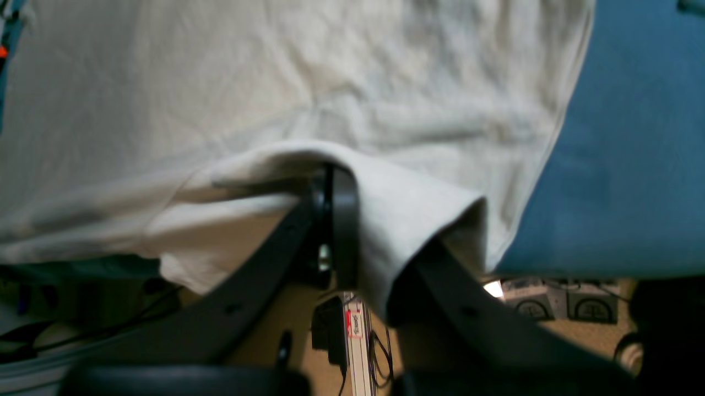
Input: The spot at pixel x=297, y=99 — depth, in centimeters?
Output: 22 cm.
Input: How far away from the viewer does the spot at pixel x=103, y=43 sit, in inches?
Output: 13 in.
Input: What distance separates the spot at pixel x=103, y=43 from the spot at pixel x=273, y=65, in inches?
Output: 10 in.
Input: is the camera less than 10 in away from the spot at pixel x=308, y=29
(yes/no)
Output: Yes.
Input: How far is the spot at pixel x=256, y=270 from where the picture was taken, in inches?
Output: 3 in.
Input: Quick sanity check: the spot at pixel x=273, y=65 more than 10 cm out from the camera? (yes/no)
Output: Yes.
